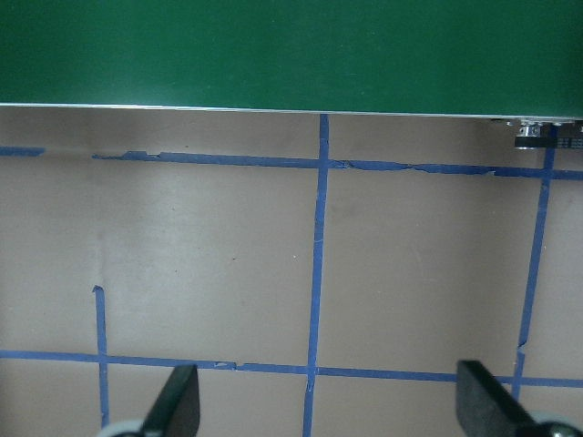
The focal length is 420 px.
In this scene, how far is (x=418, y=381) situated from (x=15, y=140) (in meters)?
0.526

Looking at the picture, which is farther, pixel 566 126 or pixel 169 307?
pixel 169 307

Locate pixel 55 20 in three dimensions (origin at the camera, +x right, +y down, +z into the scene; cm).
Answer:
(-20.8, -17.3, 36.8)

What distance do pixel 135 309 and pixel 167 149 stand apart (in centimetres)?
18.7

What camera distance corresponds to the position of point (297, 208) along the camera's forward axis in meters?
0.462

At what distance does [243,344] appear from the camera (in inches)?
19.31

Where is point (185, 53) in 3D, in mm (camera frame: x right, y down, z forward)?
(-94, -144, 368)

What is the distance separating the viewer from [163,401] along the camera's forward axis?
0.120m

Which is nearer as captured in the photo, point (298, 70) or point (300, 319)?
point (298, 70)

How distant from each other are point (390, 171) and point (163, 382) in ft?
1.175

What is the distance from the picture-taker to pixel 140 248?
0.474m

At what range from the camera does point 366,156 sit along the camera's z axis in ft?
1.480

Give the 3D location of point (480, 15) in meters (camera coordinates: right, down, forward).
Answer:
(0.159, -0.172, 0.358)

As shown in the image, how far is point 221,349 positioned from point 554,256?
387 millimetres

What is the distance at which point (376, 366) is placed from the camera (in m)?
0.491

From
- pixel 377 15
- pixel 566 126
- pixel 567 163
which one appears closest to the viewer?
pixel 377 15

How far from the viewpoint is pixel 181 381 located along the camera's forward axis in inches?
5.17

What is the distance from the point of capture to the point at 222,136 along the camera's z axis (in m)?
0.451

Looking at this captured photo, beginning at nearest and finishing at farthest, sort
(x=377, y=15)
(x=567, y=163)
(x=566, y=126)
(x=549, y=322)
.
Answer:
(x=377, y=15) → (x=566, y=126) → (x=567, y=163) → (x=549, y=322)

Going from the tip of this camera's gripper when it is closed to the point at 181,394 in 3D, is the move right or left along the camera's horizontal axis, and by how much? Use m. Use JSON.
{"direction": "left", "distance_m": 0.045}

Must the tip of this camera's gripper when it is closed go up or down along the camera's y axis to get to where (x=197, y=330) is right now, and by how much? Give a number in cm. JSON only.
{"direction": "down", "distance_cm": 7.1}

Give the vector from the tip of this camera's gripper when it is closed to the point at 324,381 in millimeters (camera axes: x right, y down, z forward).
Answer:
(25, 134, 336)

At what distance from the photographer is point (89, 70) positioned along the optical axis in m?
0.373

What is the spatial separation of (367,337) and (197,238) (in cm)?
22.4

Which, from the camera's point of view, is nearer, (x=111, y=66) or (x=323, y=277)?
(x=111, y=66)

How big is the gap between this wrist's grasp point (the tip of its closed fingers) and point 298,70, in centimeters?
27.9

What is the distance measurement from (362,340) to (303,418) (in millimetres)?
120
